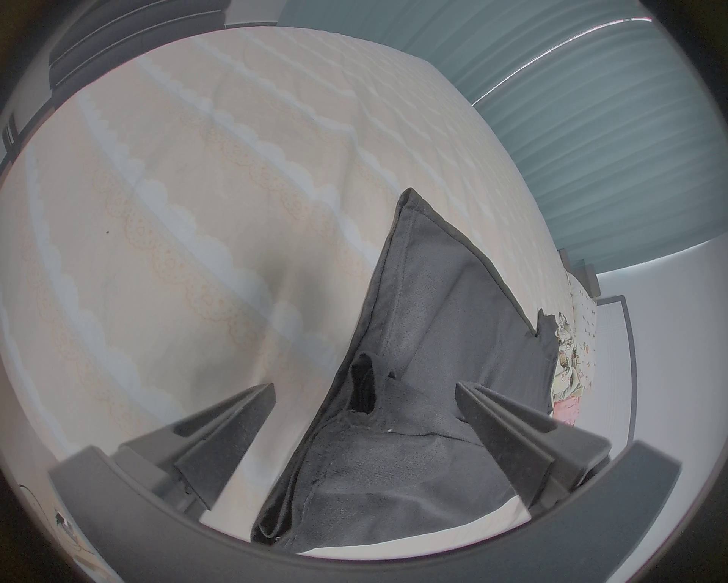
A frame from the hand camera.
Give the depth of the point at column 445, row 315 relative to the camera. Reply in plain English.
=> It's 16.9 centimetres away.
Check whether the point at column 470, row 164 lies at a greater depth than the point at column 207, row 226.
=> yes
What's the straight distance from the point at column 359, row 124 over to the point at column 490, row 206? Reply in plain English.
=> Approximately 27.7 centimetres.
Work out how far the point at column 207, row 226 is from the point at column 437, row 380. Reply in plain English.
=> About 19.5 centimetres.
